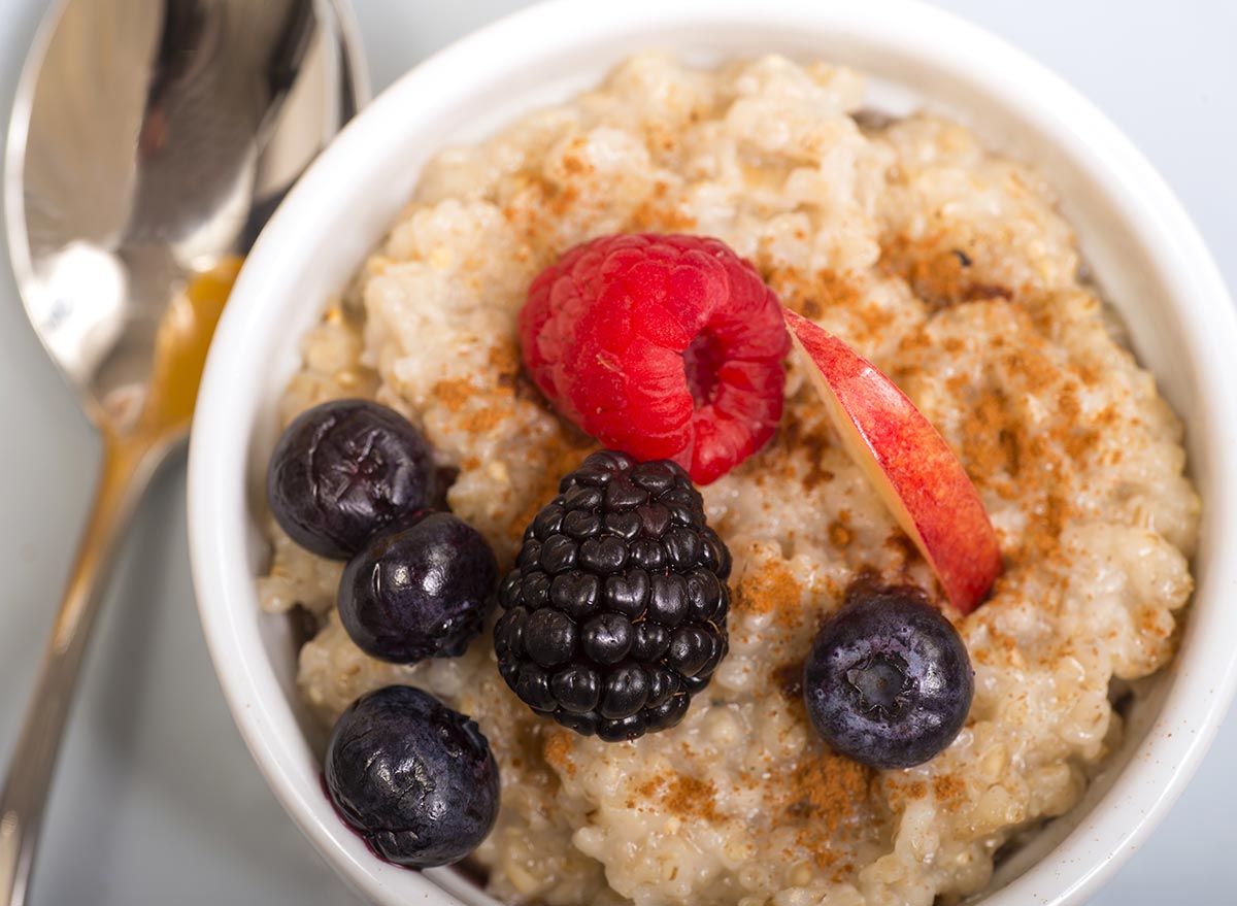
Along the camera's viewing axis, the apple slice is fourteen centimetres out.
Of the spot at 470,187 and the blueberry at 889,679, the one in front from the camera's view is the blueberry at 889,679.
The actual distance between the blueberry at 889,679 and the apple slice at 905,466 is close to two centimetres.
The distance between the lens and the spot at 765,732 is fifteen centimetres.
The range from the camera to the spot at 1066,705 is fifteen centimetres.
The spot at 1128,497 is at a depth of sixteen centimetres.
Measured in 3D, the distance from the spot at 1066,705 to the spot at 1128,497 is two centimetres.
